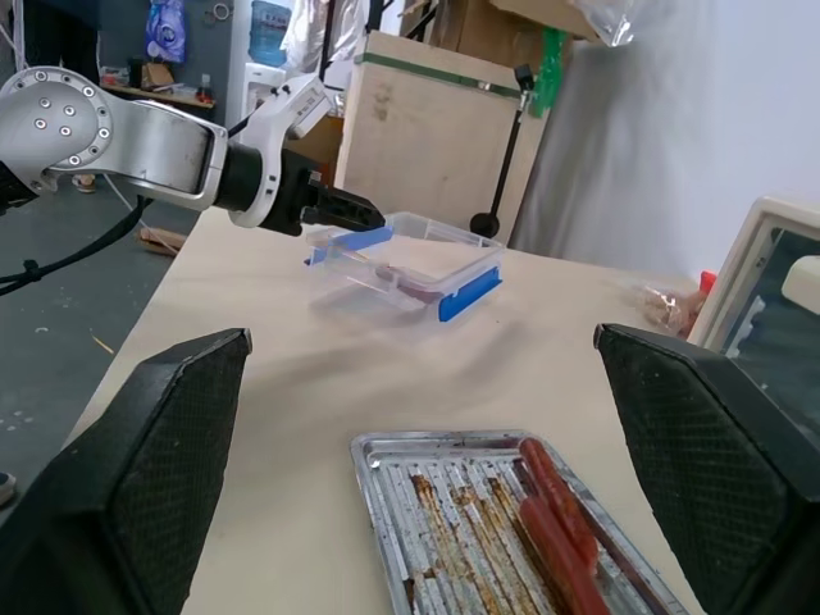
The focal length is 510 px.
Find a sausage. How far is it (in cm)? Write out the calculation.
Location: (556, 551)
Edges: (546, 567), (576, 551)
Span in pixels = sqrt((576 - 546)^2 + (567 - 551)^2) = 34 px
Real span ≈ 1.7 cm
Depth = focal length * real span / span in pixels = 510 * 1.7 / 34 = 25.5 cm
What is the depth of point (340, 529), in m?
0.263
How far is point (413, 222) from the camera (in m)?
0.652
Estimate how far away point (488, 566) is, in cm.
25.4
